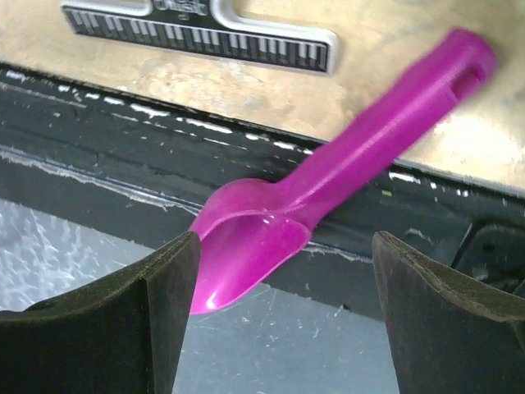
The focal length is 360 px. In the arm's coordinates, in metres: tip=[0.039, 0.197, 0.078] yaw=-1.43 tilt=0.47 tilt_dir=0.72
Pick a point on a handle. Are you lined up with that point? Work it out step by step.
Handle: pixel (445, 77)
Where the gripper would land: (304, 202)
Error right in the picture ~ 0.056 m
Error up in the picture ~ 0.061 m
Picture right, in the arm's axes = (cos(yaw), sin(yaw)) = (cos(-1.43), sin(-1.43)) = (0.140, -0.990)
Picture up, in the arm's axes = (-sin(yaw), cos(yaw)) = (0.990, 0.140)
Move = error right * picture right + error up * picture up = 0.056 * (0.140, -0.990) + 0.061 * (0.990, 0.140) = (0.068, -0.047) m
Goal = tip + move = (0.039, 0.197) + (0.068, -0.047) = (0.107, 0.150) m
Distance to move = sqrt(0.068**2 + (-0.047)**2) = 0.083 m
Lined up (within 0.02 m)? 0.083 >= 0.02, so no
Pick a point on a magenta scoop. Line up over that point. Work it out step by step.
Magenta scoop: pixel (257, 209)
Where the gripper would land: (304, 202)
Error right in the picture ~ -0.022 m
Error up in the picture ~ -0.003 m
Picture right, in the arm's axes = (cos(yaw), sin(yaw)) = (cos(-1.43), sin(-1.43)) = (0.140, -0.990)
Picture up, in the arm's axes = (-sin(yaw), cos(yaw)) = (0.990, 0.140)
Move = error right * picture right + error up * picture up = -0.022 * (0.140, -0.990) + (-0.003) * (0.990, 0.140) = (-0.006, 0.021) m
Goal = tip + move = (0.039, 0.197) + (-0.006, 0.021) = (0.033, 0.218) m
Distance to move = sqrt((-0.006)**2 + 0.021**2) = 0.022 m
Lined up before the move (within 0.02 m)? 0.022 >= 0.02, so no
